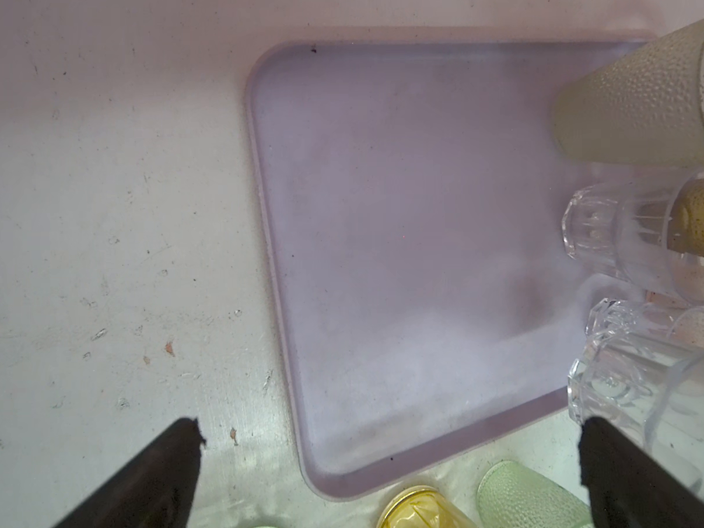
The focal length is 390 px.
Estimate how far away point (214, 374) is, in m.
0.23
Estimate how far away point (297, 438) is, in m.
0.24
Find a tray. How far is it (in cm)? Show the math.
Location: (434, 296)
Edges: (442, 44), (449, 456)
Size in the image = √((449 - 442)² + (456 - 44)²) = 412 px
Physical size ≈ 27.1 cm
Distance from the camera = focal length · physical size / size in the image = 390 · 27.1 / 412 = 25.7 cm
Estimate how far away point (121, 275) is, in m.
0.21
